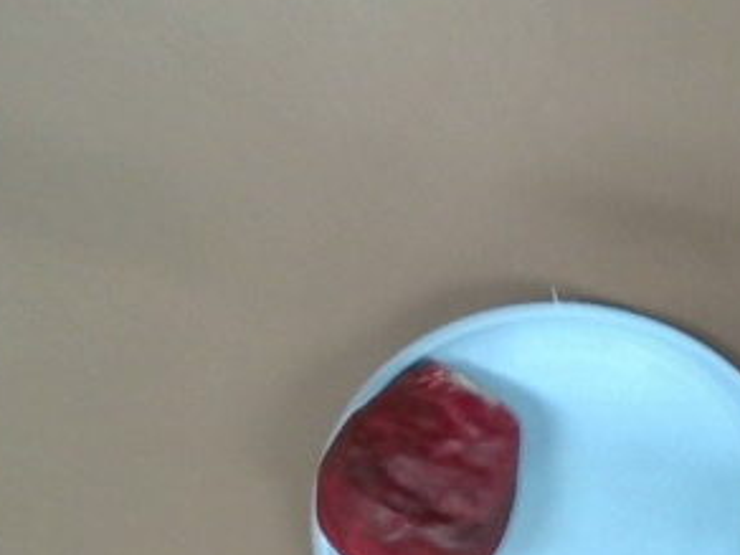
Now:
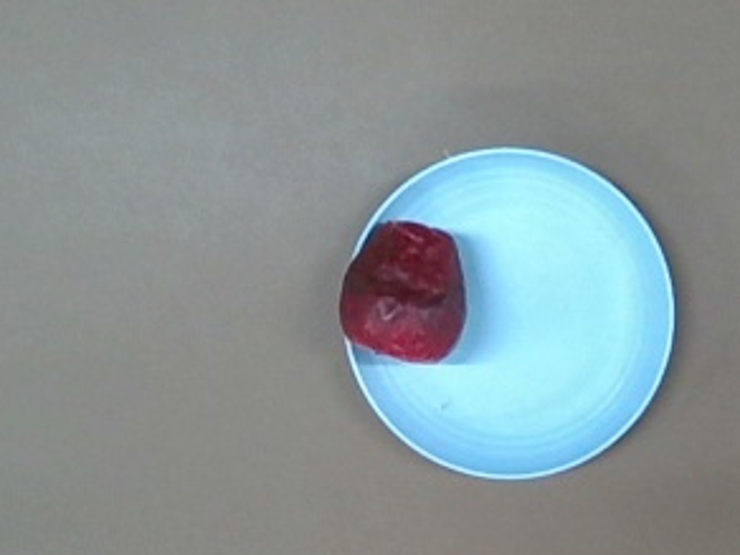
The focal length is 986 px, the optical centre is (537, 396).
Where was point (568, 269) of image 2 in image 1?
[668, 496]
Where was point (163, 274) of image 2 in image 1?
[74, 307]
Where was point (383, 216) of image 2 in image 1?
[426, 349]
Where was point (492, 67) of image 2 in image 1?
[661, 171]
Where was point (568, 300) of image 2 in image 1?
[653, 535]
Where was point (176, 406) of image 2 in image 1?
[49, 490]
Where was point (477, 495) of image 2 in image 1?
out of view
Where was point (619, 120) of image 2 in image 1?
out of view
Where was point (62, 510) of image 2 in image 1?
out of view
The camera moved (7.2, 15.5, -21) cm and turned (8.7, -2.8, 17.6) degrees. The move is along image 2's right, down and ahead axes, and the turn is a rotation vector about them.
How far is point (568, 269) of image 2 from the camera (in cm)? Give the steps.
In image 1: (668, 496)
Lens distortion: small
Corrected for the turn = (668, 496) rotated by (-8.7, 2.8, -17.6) degrees = (769, 596)
Shift in y = 596 - 269 = 327 px
Pixels from centre = 596 - 396 = 200 px
Depth = (focal length · move down - pixels from centre · move ahead) / shift = (986 · 15.5 - 200 · (-21)) / 327 = (15283 - (-4200)) / 327 = 19483 / 327 = 59.6 cm
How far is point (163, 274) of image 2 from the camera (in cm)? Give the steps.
In image 1: (74, 307)
Lens distortion: small
Corrected for the turn = (74, 307) rotated by (-8.7, 2.8, -17.6) degrees = (145, 590)
Shift in y = 590 - 274 = 316 px
Pixels from centre = 590 - 396 = 194 px
Depth = (focal length · move down - pixels from centre · move ahead) / shift = (986 · 15.5 - 194 · (-21)) / 316 = (15283 - (-4074)) / 316 = 19357 / 316 = 61.3 cm
